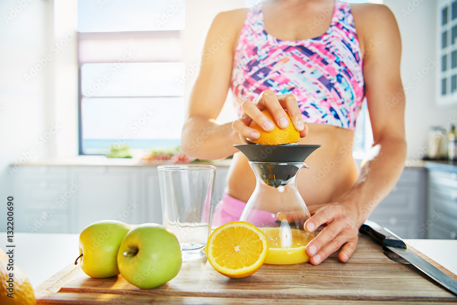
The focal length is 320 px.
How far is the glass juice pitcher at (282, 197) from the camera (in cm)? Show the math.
Opposite edges: (277, 145), (277, 264)
Real size ≈ 23.1 cm
Size in the image = 264 − 145 = 119 px
Depth = focal length × real size ÷ size in the image = 320 × 23.1 ÷ 119 = 62.1 cm
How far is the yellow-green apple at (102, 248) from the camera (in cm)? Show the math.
Opposite edges: (104, 220), (104, 277)
Real size ≈ 9.4 cm
Size in the image = 277 − 220 = 57 px
Depth = focal length × real size ÷ size in the image = 320 × 9.4 ÷ 57 = 52.8 cm
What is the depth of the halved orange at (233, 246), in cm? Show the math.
Opposite edges: (206, 248), (268, 248)
Real size ≈ 10.6 cm
Size in the image = 268 − 206 = 62 px
Depth = focal length × real size ÷ size in the image = 320 × 10.6 ÷ 62 = 54.7 cm
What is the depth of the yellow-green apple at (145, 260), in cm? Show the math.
Opposite edges: (149, 223), (149, 288)
Real size ≈ 9.7 cm
Size in the image = 288 − 223 = 65 px
Depth = focal length × real size ÷ size in the image = 320 × 9.7 ÷ 65 = 47.8 cm
